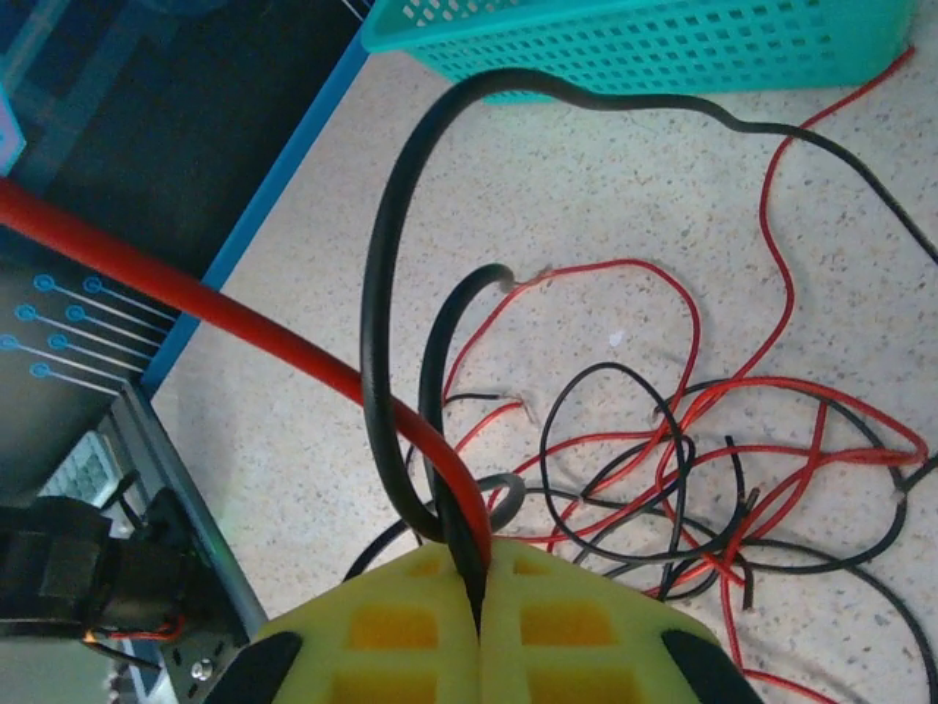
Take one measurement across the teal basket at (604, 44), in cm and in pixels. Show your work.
Physical size ≈ 31.4 cm
Edges: (365, 46), (903, 46)
Size in pixels = 903 − 365 = 538 px
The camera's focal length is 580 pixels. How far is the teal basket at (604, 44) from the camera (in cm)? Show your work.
Distance = focal length × physical size ÷ size in pixels = 580 × 31.4 ÷ 538 = 33.9 cm
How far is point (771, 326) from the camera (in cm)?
27.3
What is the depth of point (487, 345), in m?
0.373
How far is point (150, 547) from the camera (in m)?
0.422
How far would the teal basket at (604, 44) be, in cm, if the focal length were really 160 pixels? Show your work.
Distance = focal length × physical size ÷ size in pixels = 160 × 31.4 ÷ 538 = 9.3 cm
